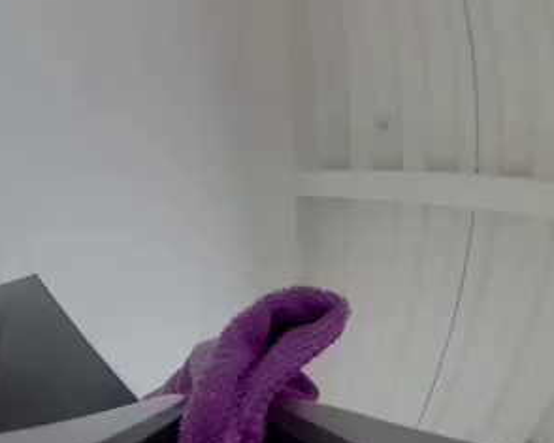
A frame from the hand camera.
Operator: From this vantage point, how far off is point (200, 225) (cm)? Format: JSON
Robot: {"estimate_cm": 88.0}
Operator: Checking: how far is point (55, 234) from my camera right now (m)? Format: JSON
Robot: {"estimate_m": 0.515}
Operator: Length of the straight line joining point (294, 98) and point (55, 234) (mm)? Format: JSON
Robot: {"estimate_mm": 1116}
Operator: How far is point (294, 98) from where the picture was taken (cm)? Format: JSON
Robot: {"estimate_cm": 127.4}
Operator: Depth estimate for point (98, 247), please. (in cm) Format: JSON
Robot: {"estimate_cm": 60.5}
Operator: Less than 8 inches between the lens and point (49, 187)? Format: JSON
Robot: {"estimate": false}
